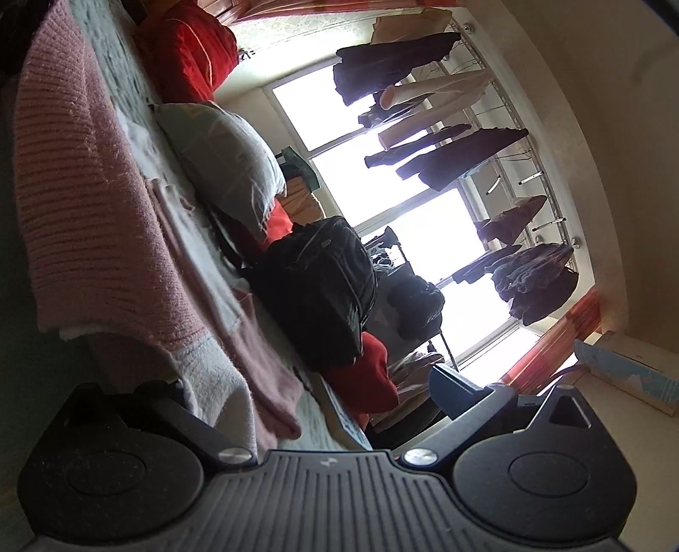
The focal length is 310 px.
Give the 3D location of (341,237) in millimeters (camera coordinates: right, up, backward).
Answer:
(36, 145, -834)

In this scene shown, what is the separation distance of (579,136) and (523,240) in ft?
4.214

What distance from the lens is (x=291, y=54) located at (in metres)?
2.023

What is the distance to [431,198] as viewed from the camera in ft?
8.908

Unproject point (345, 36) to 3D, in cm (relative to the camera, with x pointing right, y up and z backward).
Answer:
(14.6, 214.8, -201.4)

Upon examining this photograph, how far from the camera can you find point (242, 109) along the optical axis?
7.640 ft

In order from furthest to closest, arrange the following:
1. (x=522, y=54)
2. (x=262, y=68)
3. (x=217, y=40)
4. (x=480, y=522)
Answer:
(x=262, y=68), (x=522, y=54), (x=217, y=40), (x=480, y=522)

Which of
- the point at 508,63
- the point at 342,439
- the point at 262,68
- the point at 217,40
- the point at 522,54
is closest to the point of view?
the point at 342,439

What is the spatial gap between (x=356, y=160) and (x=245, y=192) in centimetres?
213.1

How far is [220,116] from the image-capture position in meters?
0.716

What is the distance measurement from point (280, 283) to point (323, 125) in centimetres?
231.7

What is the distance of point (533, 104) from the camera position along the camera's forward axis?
54.30 inches

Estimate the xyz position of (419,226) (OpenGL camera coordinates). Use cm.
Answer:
(83.3, 59.7, -275.2)

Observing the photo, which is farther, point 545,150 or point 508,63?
point 545,150

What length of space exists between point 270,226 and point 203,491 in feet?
3.176

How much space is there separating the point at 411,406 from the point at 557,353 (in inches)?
43.21

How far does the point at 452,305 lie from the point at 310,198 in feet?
5.618

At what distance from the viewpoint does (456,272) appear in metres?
2.629

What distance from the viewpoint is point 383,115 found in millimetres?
2038

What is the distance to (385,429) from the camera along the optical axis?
6.293ft

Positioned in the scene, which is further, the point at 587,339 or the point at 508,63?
the point at 587,339

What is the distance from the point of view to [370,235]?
106.45 inches

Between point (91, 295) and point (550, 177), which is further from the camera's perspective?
point (550, 177)
